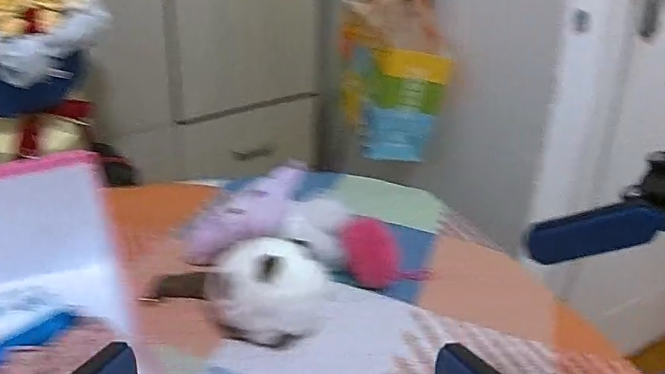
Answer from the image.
Reading the scene left to right like a line of text, which comes first, the purple plush toy at (x=255, y=210) or the pink pompom at (x=370, y=245)? Return JSON.
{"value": "the purple plush toy"}
With x increasing rightward in the image, would sorting the list [the purple plush toy at (x=255, y=210), the pink pompom at (x=370, y=245)] by ascending x leave it unchanged? Return JSON.
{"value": "yes"}
If this photo were flipped upside down, would the purple plush toy at (x=255, y=210) appear below the white plush toy at (x=268, y=289)? Return JSON.
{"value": "yes"}
